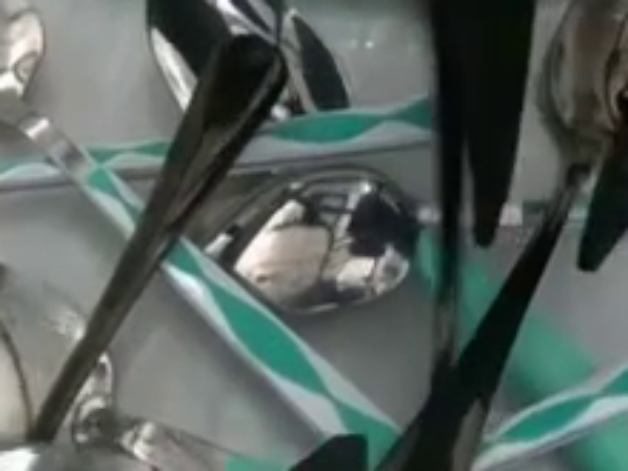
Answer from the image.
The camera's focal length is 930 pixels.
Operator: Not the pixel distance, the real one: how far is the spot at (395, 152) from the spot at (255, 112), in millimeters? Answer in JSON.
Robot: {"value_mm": 35}
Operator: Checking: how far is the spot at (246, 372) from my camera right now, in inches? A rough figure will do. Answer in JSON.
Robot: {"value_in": 8}
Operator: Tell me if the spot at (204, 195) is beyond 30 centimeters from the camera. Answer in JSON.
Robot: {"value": false}
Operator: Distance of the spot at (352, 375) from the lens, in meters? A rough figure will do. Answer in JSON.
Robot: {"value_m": 0.19}
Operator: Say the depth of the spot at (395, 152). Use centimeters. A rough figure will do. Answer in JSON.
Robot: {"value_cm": 21}
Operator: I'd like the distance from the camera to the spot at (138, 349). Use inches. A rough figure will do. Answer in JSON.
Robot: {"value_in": 8}
